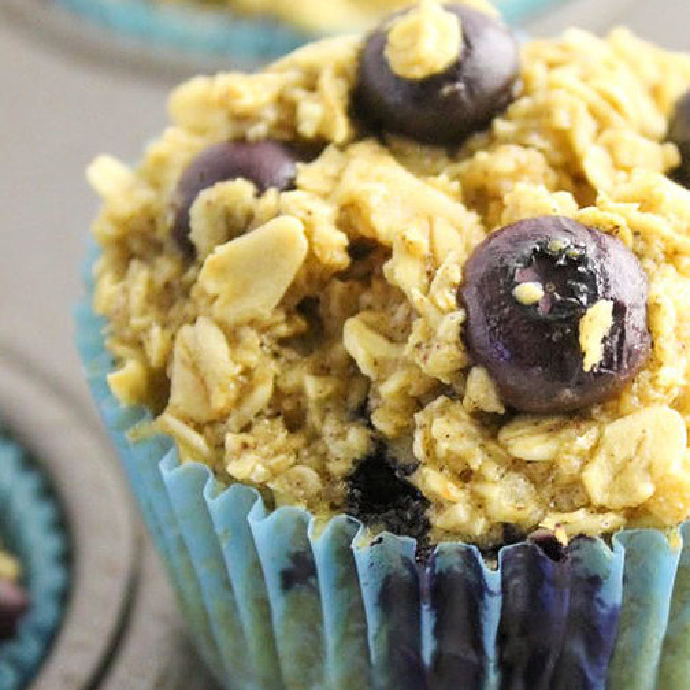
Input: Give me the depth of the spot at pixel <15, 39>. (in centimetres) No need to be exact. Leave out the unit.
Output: 33
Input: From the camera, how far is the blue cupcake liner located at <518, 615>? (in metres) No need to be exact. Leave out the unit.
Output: 0.22
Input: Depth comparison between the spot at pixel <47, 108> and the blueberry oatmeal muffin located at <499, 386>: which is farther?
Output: spot at pixel <47, 108>
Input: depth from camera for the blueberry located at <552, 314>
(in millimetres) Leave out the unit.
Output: 211
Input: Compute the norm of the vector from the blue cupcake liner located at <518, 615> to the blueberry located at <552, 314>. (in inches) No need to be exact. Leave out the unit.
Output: 1
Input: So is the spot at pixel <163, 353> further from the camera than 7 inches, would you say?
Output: Yes
